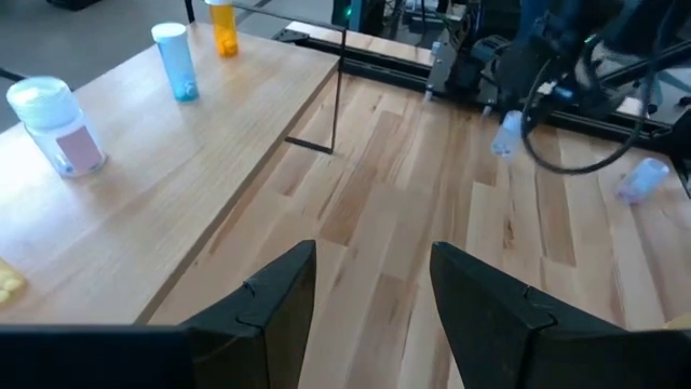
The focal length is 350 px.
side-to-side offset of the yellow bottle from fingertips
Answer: Left 140 mm
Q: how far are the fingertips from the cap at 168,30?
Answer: 283 mm
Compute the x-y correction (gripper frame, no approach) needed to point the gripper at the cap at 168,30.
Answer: Left 158 mm, up 87 mm
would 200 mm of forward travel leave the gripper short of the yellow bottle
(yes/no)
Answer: Yes
